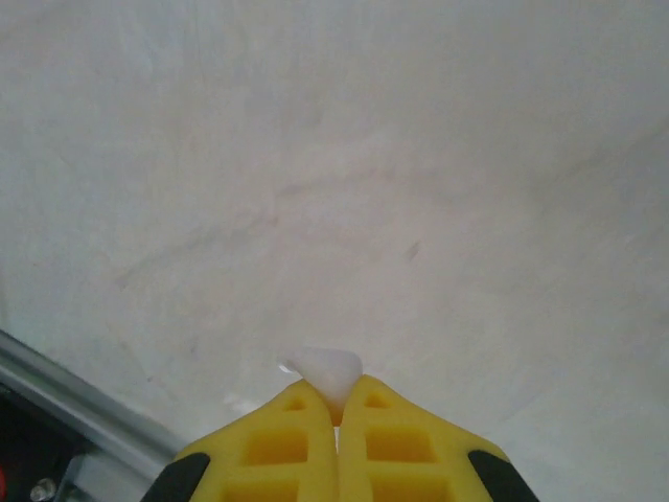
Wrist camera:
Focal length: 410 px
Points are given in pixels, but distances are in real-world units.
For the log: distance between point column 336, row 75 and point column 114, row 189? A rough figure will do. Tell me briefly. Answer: Around 18 centimeters.
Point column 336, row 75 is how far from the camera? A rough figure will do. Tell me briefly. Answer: The camera is 27 centimeters from point column 336, row 75.
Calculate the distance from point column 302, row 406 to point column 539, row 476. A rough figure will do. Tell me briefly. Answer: It comes to 19 centimeters.
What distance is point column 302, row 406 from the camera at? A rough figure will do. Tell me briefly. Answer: Looks like 8 centimeters.
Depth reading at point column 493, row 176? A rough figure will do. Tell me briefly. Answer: The depth is 24 centimeters.
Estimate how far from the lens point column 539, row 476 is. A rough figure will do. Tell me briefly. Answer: Close to 21 centimeters.
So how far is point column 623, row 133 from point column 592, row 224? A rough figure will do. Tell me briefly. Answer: Best guess: 5 centimeters.
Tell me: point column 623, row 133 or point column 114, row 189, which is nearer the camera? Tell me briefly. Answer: Point column 623, row 133 is closer.
